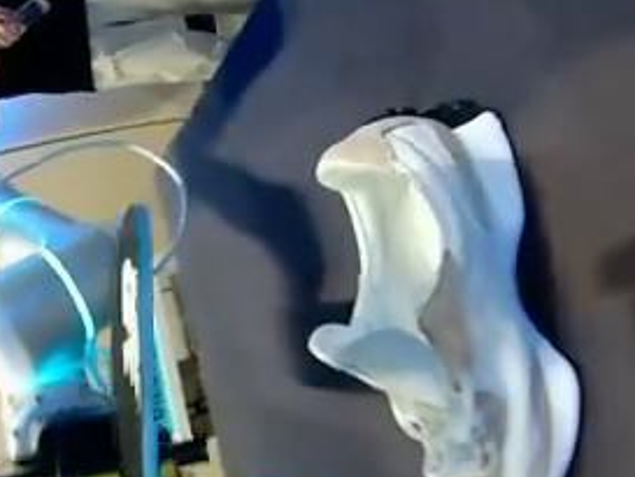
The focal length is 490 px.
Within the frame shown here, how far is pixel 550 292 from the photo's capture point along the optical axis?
301 mm

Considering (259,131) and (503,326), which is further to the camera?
(259,131)

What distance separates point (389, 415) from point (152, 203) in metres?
1.949

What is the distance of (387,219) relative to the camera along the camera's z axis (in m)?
0.342

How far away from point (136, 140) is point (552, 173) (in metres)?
2.171

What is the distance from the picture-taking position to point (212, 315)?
0.910 metres

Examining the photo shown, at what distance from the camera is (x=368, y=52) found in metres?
0.407

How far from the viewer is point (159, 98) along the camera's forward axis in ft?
7.345

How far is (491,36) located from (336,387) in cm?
41.2

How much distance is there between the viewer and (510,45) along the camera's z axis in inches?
11.31

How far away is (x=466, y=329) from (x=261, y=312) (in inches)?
19.17

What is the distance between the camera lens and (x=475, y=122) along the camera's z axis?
1.008ft

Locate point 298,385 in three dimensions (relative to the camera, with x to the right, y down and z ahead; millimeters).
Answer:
(-21, 195, 645)

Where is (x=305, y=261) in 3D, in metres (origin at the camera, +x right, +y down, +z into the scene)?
(-0.014, 0.027, 0.577)

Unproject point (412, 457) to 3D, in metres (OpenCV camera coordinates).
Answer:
(0.105, 0.204, 0.446)

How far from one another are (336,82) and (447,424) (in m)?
0.320

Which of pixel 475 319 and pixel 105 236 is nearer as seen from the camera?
pixel 475 319

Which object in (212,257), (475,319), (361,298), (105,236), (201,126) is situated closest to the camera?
(475,319)

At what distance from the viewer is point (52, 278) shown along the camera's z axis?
37.5 centimetres

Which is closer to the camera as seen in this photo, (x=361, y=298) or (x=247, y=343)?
(x=361, y=298)

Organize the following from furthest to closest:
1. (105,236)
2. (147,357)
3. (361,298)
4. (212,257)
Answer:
(212,257), (105,236), (361,298), (147,357)

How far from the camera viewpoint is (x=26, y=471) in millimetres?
210

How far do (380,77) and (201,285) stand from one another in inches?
25.62
